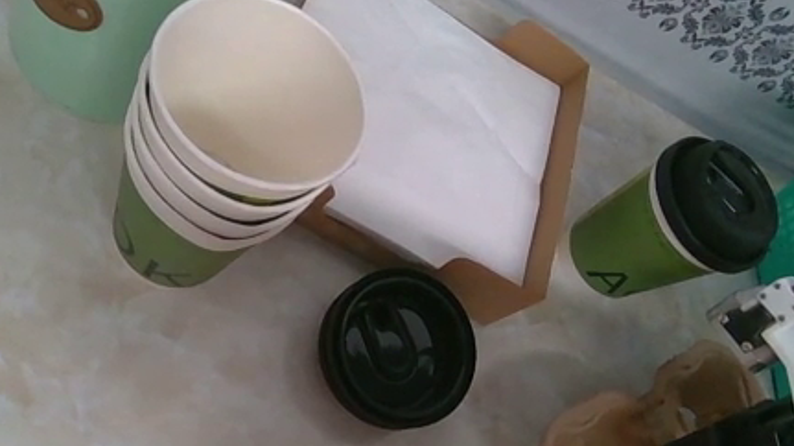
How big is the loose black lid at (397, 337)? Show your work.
Actual span ≈ 8.9 cm
Edge pixels: (397, 268), (397, 428)
Span in pixels = 428 - 268 = 160 px
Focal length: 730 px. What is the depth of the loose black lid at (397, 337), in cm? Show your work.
Distance = focal length · actual span / span in pixels = 730 · 8.9 / 160 = 40.6 cm
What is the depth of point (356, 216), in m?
0.429
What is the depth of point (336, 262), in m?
0.449
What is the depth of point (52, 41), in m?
0.367
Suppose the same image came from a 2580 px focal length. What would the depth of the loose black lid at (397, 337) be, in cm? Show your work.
Distance = focal length · actual span / span in pixels = 2580 · 8.9 / 160 = 143.5 cm
